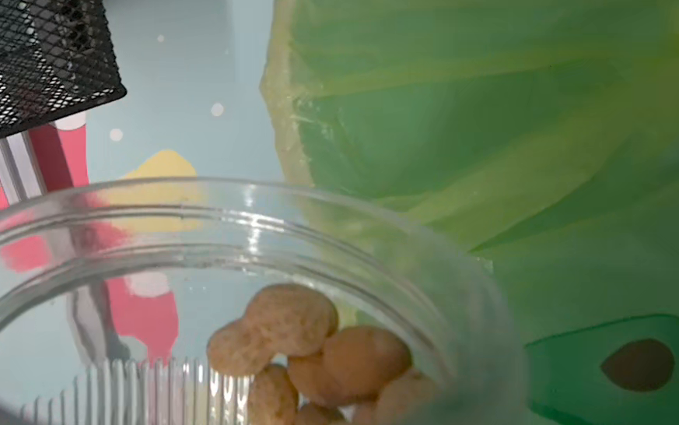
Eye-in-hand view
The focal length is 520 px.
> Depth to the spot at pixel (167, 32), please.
It's roughly 41.2 centimeters from the lens.
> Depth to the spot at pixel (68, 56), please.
It's roughly 23.0 centimeters from the lens.
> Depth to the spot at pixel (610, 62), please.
It's roughly 21.0 centimeters from the lens.
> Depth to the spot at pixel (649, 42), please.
It's roughly 20.9 centimeters from the lens.
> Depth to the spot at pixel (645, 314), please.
It's roughly 19.4 centimeters from the lens.
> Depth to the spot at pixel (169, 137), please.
It's roughly 45.7 centimeters from the lens.
